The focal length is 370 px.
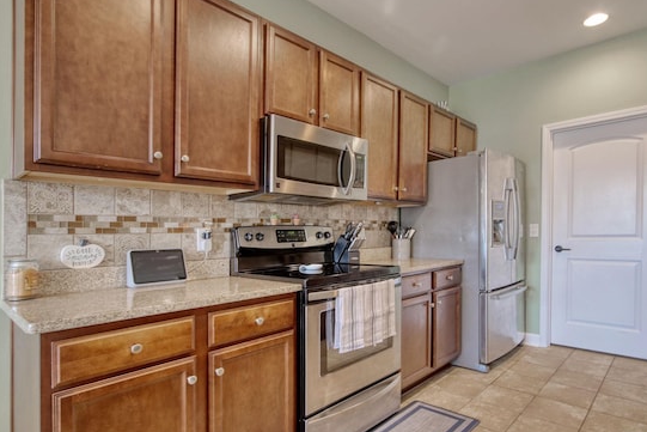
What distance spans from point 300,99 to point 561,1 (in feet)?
6.83

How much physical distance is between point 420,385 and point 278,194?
1.78 metres

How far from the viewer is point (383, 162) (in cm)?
285

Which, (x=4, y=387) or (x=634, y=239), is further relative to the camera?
(x=634, y=239)

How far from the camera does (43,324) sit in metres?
1.09

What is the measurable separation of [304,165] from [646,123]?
3045mm

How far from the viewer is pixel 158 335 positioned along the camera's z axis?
4.38 ft

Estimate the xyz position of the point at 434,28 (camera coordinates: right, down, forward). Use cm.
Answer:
(92, -154, 301)

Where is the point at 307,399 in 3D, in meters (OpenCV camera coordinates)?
(-0.07, 0.88, 1.76)

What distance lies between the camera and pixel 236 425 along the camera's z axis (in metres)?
1.54

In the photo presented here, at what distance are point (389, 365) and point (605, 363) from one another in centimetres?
218

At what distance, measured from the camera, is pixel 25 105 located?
52.6 inches

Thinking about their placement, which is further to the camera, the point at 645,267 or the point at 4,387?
the point at 645,267

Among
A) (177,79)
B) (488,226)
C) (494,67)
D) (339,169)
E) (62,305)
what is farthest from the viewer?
(494,67)

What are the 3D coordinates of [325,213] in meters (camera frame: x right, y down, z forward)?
(0.02, -0.02, 2.83)

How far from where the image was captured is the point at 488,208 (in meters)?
2.94

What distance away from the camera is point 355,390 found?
78.8 inches

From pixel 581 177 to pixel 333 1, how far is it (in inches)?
108

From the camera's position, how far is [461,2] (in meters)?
2.67

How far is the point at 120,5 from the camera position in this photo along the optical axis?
5.03 ft

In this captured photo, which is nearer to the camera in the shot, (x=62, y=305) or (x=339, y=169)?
(x=62, y=305)

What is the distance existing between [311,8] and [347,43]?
16.3 inches

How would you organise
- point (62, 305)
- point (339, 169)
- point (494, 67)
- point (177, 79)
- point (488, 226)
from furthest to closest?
point (494, 67)
point (488, 226)
point (339, 169)
point (177, 79)
point (62, 305)
